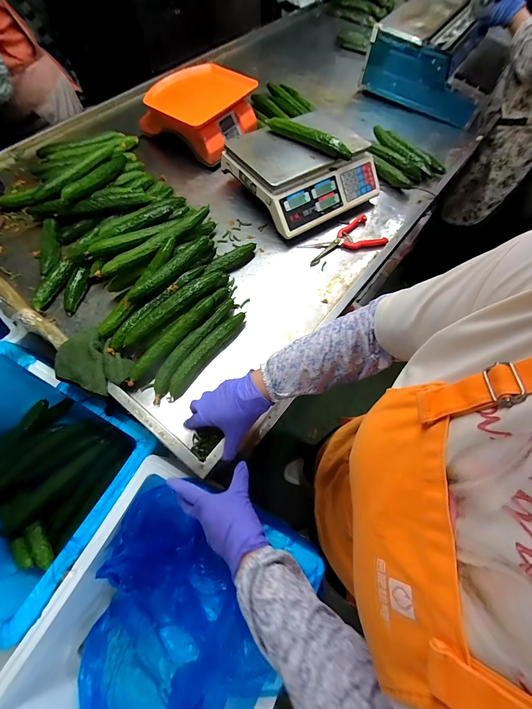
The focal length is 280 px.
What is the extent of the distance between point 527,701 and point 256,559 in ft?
0.85

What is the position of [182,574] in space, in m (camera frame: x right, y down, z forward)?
(-0.172, 0.453, 0.586)

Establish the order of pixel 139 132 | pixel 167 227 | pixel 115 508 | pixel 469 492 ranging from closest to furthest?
pixel 469 492 < pixel 115 508 < pixel 167 227 < pixel 139 132

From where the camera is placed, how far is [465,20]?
0.88 metres

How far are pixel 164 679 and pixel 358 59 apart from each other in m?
1.97

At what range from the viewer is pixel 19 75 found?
821 mm

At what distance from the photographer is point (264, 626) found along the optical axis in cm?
30.7

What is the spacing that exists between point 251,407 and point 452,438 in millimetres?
271

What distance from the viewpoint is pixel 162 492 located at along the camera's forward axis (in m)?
0.52

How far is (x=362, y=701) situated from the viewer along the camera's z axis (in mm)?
249

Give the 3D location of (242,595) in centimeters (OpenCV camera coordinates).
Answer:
(-2.7, 27.9, 33.0)

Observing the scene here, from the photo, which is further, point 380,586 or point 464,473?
point 380,586

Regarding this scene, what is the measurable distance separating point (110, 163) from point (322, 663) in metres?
1.02

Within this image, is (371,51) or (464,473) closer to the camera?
(464,473)

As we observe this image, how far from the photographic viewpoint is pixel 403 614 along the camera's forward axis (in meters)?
0.20

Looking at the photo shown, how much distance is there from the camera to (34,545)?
0.59m

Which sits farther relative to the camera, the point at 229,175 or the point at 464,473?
the point at 229,175

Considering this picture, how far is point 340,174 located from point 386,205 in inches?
6.76

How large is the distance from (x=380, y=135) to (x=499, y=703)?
117.6 cm

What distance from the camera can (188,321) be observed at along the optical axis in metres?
0.57

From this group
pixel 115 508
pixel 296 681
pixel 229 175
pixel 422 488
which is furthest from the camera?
pixel 229 175

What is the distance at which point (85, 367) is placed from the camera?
536 millimetres

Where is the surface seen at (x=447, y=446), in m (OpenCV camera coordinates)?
(0.134, 0.068, 0.210)
